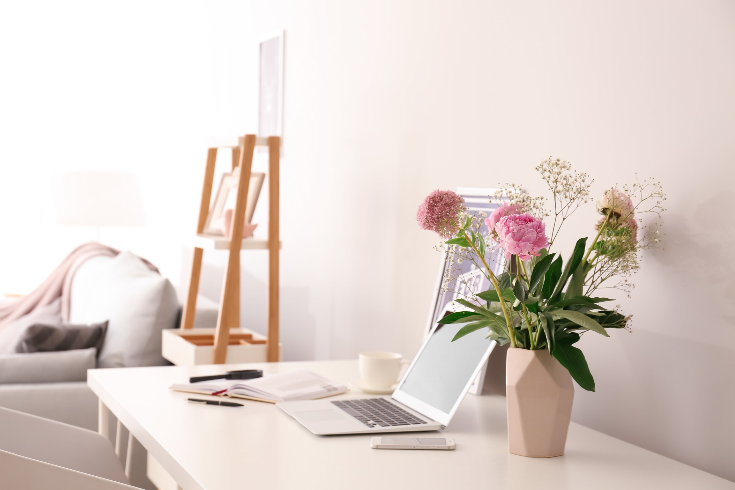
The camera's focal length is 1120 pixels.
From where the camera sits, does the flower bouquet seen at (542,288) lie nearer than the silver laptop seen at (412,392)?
Yes
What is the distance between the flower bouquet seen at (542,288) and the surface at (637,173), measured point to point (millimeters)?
300
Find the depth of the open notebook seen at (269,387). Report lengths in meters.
2.069
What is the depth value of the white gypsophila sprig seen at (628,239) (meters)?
1.746
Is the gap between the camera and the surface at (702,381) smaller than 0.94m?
No
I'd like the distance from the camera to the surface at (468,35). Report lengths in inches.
90.6
